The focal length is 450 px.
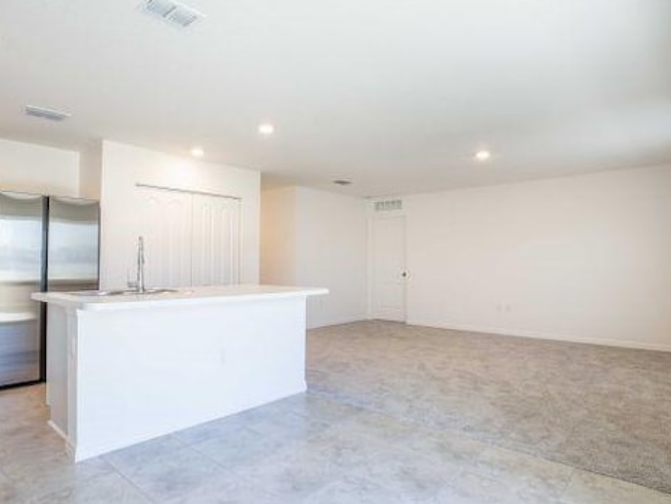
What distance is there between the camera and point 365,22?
2401 mm

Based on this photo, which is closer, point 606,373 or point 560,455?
point 560,455

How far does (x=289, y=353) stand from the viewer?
3.91 meters

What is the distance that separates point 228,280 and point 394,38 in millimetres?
4029

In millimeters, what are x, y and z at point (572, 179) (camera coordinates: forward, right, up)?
(6796, 3401, 1050)

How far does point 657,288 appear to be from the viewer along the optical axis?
6.21 metres

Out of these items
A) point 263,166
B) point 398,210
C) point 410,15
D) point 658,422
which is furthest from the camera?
point 398,210

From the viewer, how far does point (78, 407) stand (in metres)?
2.55

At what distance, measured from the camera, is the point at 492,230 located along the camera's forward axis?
7.50m

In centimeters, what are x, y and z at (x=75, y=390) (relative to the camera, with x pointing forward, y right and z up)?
(256, -157, -84)

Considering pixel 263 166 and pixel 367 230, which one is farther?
pixel 367 230

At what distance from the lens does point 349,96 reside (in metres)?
3.44

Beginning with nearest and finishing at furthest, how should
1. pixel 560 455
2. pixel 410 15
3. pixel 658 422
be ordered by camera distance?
pixel 410 15 → pixel 560 455 → pixel 658 422

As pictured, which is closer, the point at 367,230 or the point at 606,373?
the point at 606,373

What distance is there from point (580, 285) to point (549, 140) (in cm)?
280

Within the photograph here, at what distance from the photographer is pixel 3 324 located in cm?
383

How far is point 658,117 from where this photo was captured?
4.19 metres

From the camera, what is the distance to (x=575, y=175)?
22.1 ft

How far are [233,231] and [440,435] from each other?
3779 mm

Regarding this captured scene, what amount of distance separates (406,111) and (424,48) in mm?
1118

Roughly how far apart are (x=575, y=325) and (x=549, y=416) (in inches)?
147

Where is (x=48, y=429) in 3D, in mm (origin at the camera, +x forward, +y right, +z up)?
(2942, -2005, -1238)

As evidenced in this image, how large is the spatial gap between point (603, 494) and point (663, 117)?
3.36 meters
